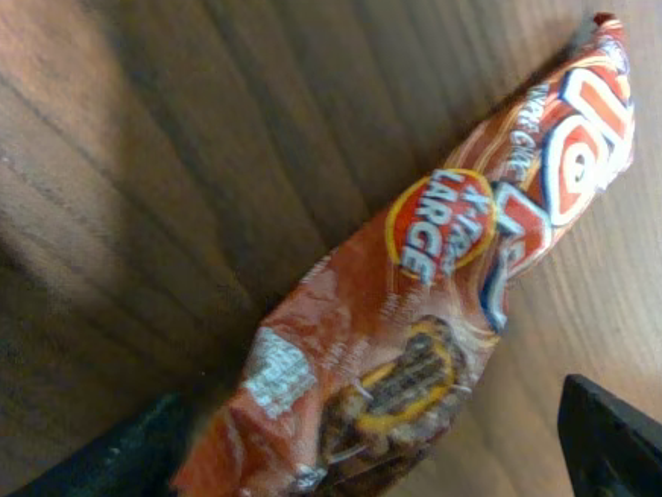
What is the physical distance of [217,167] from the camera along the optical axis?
92 millimetres

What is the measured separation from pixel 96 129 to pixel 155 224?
0.058ft

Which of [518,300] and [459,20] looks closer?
[459,20]

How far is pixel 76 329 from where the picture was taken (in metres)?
0.084

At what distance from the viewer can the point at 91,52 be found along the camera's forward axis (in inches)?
2.99

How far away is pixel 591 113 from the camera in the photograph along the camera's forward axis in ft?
0.417

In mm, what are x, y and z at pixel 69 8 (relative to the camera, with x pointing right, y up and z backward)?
(-38, 35, -73)

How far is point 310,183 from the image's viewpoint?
0.104 meters

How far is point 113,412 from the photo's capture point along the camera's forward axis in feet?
0.297

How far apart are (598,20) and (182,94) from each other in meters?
0.134

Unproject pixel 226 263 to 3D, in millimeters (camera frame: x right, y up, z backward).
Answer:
(-20, -3, -97)

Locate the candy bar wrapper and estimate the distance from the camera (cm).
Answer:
[460, 278], 10.4 cm

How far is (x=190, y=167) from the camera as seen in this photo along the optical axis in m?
0.089

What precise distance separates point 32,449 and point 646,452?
95mm

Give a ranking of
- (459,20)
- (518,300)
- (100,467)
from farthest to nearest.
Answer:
1. (518,300)
2. (459,20)
3. (100,467)

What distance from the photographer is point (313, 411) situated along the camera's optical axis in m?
0.089

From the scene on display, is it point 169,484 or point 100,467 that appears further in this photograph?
point 169,484

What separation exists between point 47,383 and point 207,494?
0.105 feet
